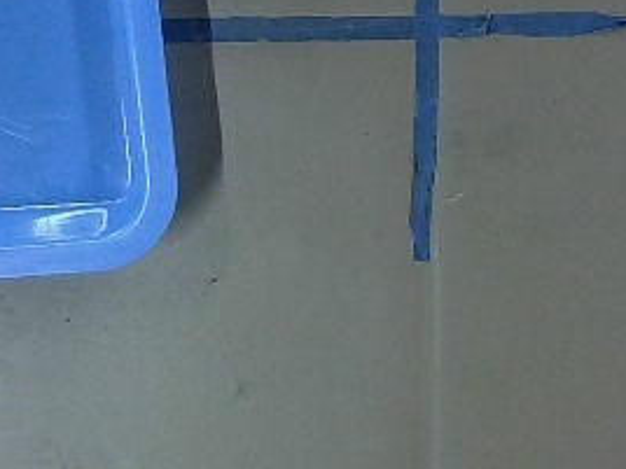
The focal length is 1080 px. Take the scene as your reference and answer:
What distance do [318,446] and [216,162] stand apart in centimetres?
13.9

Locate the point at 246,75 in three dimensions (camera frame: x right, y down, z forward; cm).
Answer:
(-2.8, -6.8, 46.2)

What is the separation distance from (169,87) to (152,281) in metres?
0.087

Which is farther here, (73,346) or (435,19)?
(73,346)

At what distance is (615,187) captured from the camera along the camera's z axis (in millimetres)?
463

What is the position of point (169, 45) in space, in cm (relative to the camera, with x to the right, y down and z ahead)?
(-6.1, -8.1, 46.1)

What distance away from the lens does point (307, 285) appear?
48.2 centimetres

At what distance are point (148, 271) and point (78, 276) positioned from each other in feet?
0.102

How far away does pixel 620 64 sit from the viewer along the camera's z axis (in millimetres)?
451

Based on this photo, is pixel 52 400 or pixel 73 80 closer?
pixel 73 80

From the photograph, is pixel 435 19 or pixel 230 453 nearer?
pixel 435 19

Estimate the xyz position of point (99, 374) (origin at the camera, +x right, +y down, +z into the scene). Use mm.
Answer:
(-96, 63, 497)

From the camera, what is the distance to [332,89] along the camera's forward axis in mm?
461

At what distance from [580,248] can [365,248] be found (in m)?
0.095

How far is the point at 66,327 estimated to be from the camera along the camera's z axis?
0.492 meters

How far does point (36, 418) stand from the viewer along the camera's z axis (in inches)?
19.82

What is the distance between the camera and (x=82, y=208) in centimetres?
47.8

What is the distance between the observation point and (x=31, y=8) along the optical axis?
461mm

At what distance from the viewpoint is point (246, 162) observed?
470mm

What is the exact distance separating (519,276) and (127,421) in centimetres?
18.9

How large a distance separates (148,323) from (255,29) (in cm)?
14.0
